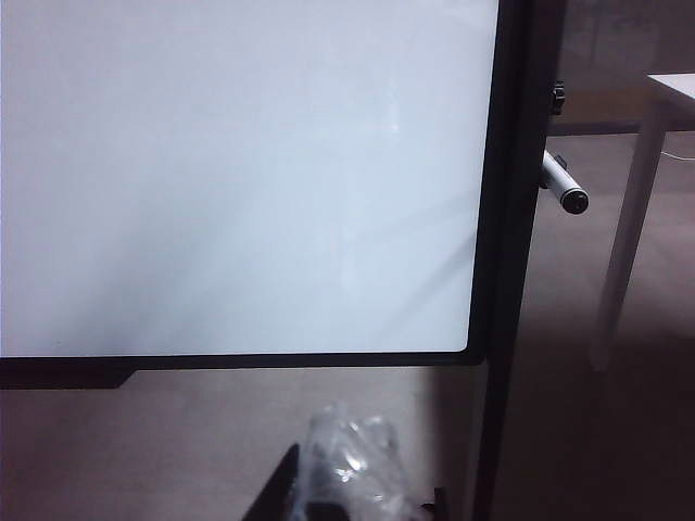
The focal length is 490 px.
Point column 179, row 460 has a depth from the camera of 1212 mm.
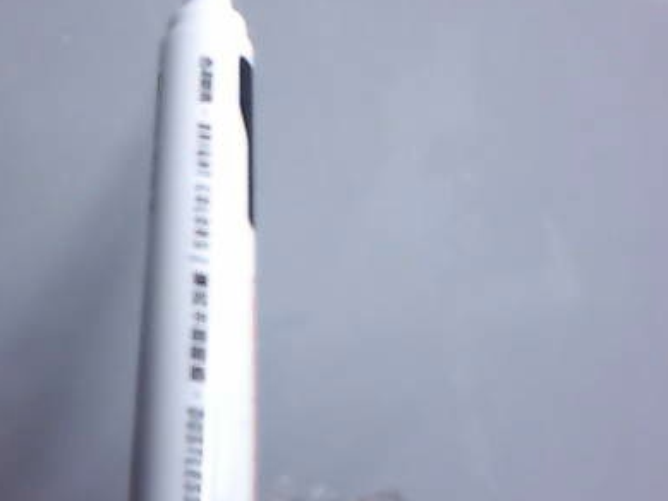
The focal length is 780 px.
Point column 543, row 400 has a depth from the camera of 275 mm.
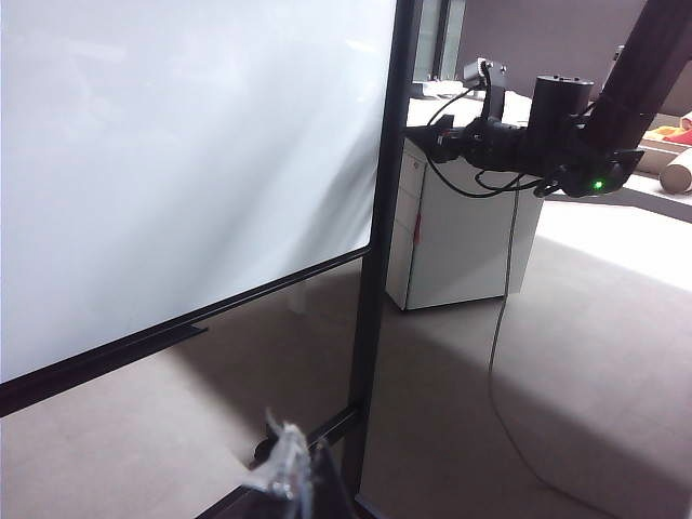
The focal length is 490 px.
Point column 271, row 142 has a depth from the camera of 553 mm.
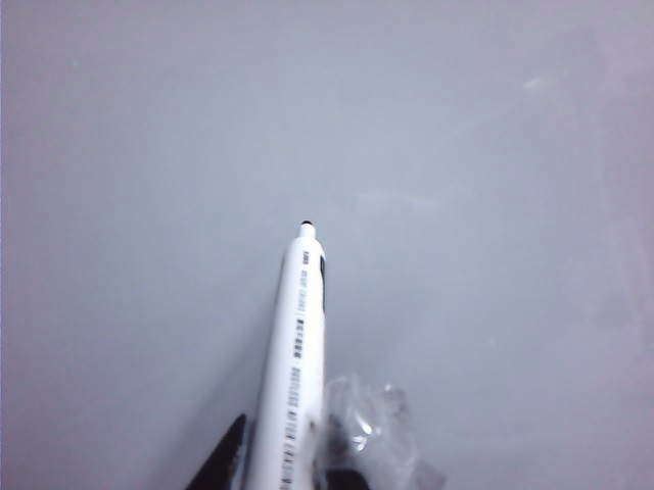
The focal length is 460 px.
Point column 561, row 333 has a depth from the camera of 183 mm.
